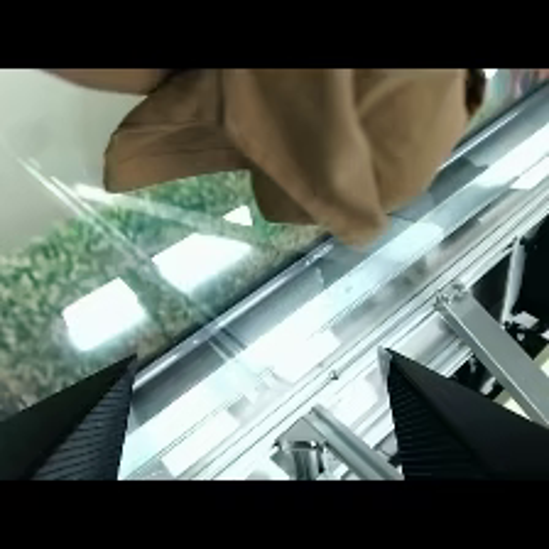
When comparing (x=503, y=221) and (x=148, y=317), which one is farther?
(x=503, y=221)

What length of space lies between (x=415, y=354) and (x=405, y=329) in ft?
0.22

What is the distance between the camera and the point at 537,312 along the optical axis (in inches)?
26.76

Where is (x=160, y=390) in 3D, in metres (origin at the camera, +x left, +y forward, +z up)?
(0.064, 0.395, -0.072)

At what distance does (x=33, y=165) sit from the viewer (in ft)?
0.89

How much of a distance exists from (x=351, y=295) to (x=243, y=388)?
11.8 centimetres

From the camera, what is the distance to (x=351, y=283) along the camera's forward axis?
0.48 meters

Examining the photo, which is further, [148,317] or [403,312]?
[403,312]

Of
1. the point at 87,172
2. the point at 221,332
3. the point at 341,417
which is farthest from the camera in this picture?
the point at 341,417

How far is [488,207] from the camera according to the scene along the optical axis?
22.68 inches

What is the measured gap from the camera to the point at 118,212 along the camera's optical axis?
312 millimetres

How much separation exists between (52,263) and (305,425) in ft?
0.89

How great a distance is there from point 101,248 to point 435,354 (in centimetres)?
44.0

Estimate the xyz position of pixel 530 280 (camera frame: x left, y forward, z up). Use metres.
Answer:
(-0.304, 0.650, 0.004)

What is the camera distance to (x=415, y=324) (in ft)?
1.82

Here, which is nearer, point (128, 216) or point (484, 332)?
point (128, 216)

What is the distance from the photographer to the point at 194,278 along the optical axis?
0.37 metres

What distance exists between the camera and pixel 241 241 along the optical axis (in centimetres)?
38.4

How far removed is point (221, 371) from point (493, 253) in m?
0.33

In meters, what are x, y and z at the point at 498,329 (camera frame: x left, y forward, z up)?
(-0.216, 0.523, -0.041)

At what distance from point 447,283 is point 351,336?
0.12m

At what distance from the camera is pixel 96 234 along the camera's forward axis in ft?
1.02

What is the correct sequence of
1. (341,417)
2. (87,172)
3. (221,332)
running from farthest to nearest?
(341,417) → (221,332) → (87,172)
